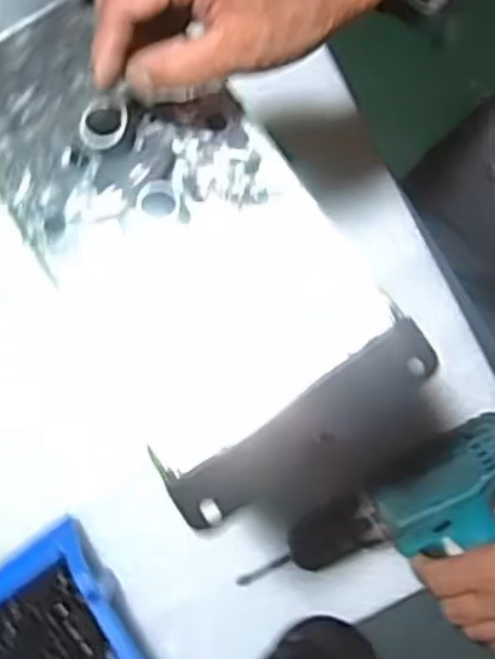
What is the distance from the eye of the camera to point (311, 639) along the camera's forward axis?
640 mm

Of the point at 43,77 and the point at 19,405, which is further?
the point at 19,405

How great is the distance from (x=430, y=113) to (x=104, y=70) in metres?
1.431

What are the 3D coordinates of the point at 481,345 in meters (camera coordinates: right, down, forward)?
(0.193, 0.011, 0.680)

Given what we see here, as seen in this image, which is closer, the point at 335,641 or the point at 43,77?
the point at 43,77

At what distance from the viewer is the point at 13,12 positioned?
0.473 m

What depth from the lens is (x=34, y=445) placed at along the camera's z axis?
67.3 centimetres

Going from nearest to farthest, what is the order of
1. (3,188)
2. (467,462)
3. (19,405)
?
(3,188), (467,462), (19,405)

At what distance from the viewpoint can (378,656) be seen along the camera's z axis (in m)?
0.653

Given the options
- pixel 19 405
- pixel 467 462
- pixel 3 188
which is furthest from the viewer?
pixel 19 405

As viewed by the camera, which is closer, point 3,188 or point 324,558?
point 3,188

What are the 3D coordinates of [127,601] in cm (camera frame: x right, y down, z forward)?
(-8.8, 19.7, 64.0)

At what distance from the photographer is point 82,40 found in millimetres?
460

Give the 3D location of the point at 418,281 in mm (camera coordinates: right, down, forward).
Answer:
(144, -42, 685)

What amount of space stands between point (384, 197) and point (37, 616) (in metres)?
0.426

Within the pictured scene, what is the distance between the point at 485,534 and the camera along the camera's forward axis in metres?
0.612

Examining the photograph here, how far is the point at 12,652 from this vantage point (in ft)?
2.088

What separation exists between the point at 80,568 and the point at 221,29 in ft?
1.256

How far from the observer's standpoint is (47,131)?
0.451 meters

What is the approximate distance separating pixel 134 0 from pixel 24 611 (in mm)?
459

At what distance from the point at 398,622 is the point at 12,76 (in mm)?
488

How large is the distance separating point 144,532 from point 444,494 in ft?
0.753

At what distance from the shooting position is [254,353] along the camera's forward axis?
0.686 metres
